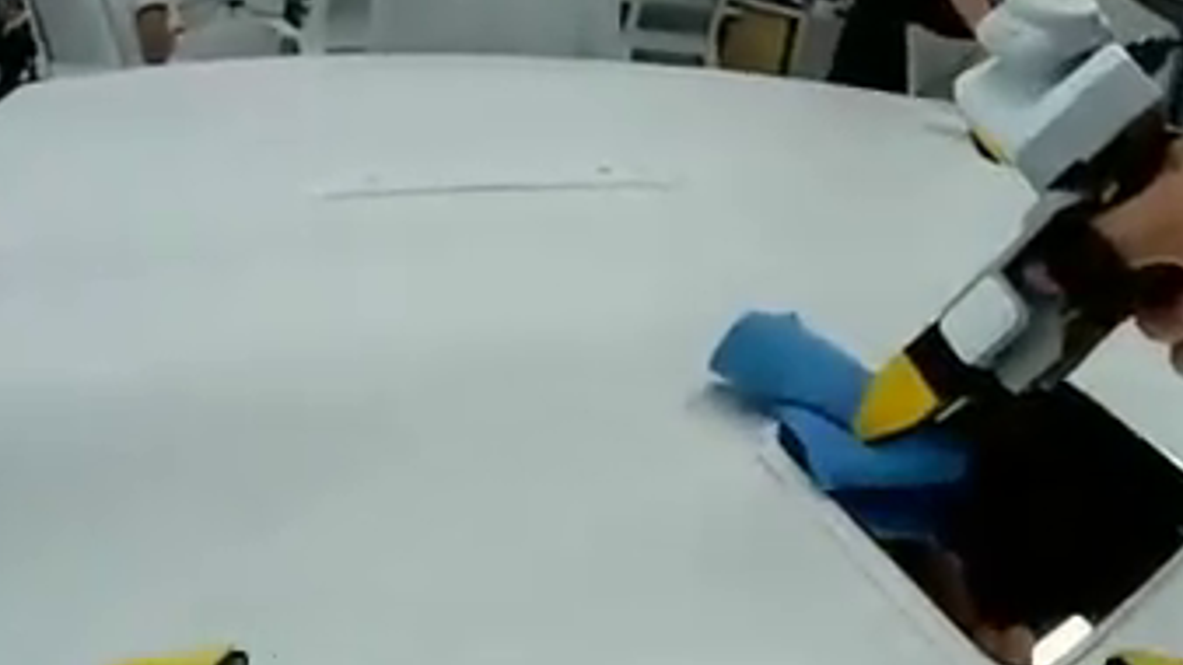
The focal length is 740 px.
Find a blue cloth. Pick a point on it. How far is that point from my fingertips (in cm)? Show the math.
Where the fingertips would meet: at (650, 664), depth ≈ 12.4 cm
Blue cloth: at (789, 376), depth ≈ 33.0 cm
Ahead = object depth − fingertip depth = 33.0 − 12.4 = 20.6 cm
Right of the fingertips ≈ 5.8 cm
Down from the fingertips ≈ -5.2 cm
Distance = √(ahead² + right² + down²) = √(20.6² + 5.8² + (-5.2)²) = 22.0 cm
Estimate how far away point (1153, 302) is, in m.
0.233
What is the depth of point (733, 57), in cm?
391.7
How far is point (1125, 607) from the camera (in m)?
0.267
